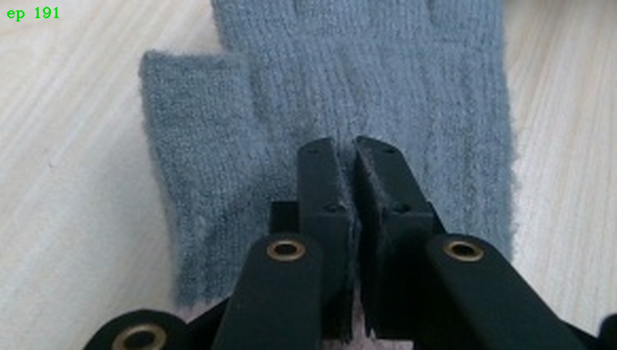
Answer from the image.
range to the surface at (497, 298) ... 6.1 cm
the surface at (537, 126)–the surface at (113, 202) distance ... 17.1 cm
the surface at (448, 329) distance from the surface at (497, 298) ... 0.8 cm
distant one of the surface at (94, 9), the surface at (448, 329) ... The surface at (94, 9)
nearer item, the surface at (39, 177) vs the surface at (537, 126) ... The surface at (39, 177)
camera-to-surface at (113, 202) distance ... 14.8 cm
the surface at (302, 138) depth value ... 11.0 cm
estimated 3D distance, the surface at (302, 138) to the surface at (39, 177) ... 9.3 cm
